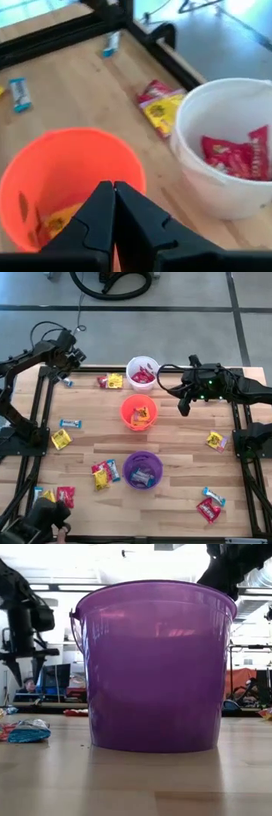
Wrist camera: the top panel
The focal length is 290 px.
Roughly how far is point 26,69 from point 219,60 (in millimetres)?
1642

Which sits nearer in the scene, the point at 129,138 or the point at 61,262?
the point at 61,262

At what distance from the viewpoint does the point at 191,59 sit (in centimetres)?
201.0

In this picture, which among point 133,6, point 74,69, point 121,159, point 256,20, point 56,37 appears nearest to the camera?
point 121,159

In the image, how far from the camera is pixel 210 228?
36.5 centimetres

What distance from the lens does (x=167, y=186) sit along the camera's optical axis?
1.319 ft

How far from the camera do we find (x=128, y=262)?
8.0 cm

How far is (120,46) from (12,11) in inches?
98.51

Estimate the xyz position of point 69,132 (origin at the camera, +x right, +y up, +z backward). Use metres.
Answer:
(-0.077, 0.004, -0.319)

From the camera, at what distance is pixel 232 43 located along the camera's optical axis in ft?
6.918

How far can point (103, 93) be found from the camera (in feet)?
1.733

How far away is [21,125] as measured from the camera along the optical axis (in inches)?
18.83

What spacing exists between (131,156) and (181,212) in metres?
0.129

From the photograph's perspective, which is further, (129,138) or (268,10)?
(268,10)

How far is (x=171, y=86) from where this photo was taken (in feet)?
1.741

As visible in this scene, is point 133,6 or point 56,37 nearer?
point 133,6

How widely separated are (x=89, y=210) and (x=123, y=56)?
551mm

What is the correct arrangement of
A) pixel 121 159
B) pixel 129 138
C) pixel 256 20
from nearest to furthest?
pixel 121 159 < pixel 129 138 < pixel 256 20

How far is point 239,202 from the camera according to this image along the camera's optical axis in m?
0.319

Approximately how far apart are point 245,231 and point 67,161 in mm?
231

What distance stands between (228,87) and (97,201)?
31.9 cm

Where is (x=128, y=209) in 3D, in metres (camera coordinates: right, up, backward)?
(-0.002, -0.021, -0.081)

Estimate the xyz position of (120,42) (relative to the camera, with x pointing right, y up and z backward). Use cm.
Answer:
(-3.5, 20.2, -62.8)
